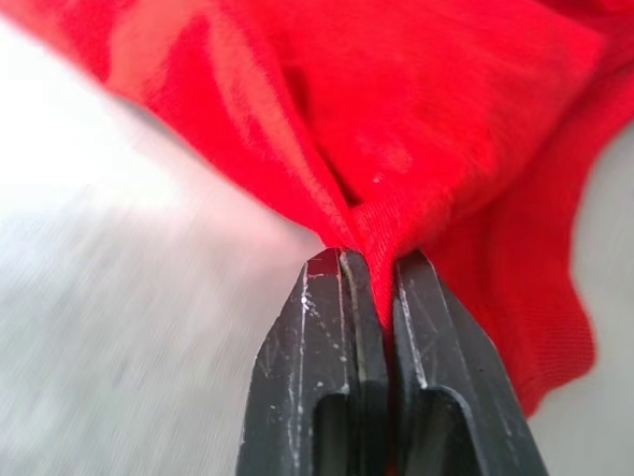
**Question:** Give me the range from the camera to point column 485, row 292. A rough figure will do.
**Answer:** 0.11 m

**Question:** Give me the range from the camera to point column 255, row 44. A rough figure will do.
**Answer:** 0.10 m

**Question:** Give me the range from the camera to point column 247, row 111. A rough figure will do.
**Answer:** 0.10 m

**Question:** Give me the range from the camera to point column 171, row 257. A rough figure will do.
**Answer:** 0.10 m

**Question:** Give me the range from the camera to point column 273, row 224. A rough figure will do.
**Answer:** 0.10 m

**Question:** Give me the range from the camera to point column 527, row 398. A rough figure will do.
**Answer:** 0.10 m

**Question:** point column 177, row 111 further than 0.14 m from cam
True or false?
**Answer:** False

